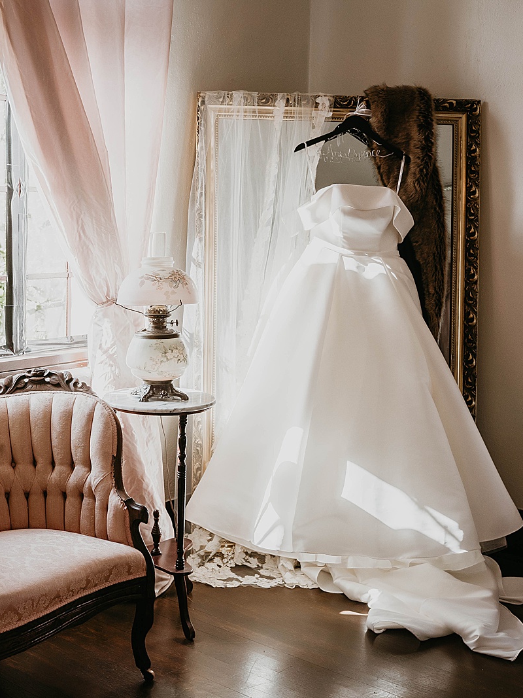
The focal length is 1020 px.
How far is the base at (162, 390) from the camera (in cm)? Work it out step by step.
Edge pixels: (129, 394), (184, 392)
True size ≈ 17.9 cm
Size in pixels = √((184 − 129)² + (394 − 392)²) = 55 px
Distance = focal length × true size ÷ size in pixels = 1020 × 17.9 ÷ 55 = 332.0 cm
